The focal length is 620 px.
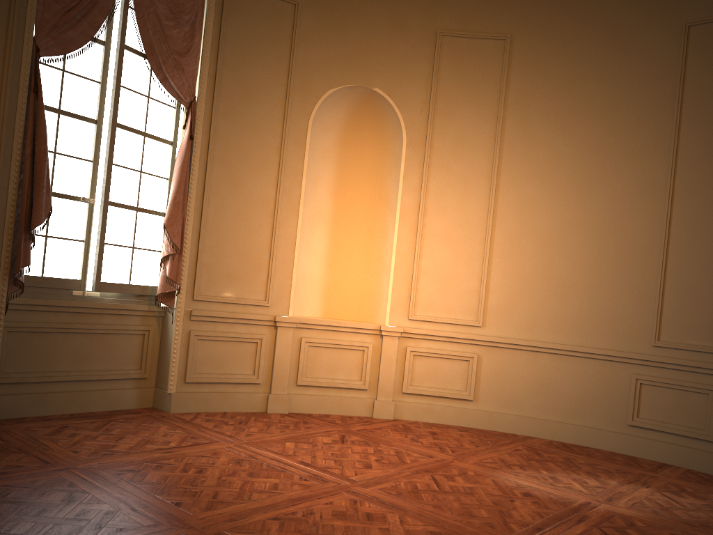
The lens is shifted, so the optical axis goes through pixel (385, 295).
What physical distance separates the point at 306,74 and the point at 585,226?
294cm

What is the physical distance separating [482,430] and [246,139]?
3.44m

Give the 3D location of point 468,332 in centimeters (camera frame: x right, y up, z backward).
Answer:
(80, -35, -595)

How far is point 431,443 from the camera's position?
5067 mm

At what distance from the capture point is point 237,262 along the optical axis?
5.51m

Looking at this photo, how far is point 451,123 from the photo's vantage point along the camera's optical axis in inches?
236

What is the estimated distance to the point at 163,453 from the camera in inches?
158

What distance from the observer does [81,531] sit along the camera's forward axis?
269cm

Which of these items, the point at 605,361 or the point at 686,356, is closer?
the point at 686,356

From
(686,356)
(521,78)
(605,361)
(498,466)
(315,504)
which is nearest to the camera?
(315,504)

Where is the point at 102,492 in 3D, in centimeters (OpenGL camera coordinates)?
(-146, -101, -319)

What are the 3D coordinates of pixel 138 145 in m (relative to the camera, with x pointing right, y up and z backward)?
(-2.02, 1.24, -5.07)

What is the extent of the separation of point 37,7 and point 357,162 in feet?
9.95

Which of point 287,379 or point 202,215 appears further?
point 287,379

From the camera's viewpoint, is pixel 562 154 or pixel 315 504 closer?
pixel 315 504

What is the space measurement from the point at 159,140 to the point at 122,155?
40 cm

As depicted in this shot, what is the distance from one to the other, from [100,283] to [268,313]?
1.44 metres

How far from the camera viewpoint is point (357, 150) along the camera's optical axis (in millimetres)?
6341

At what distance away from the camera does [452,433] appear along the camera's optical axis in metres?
5.54

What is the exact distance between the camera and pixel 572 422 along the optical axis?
5.65 meters

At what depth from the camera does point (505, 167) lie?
19.4 feet

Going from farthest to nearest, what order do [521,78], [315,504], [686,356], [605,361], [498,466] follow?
[521,78]
[605,361]
[686,356]
[498,466]
[315,504]

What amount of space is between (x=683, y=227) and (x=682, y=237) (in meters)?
0.08
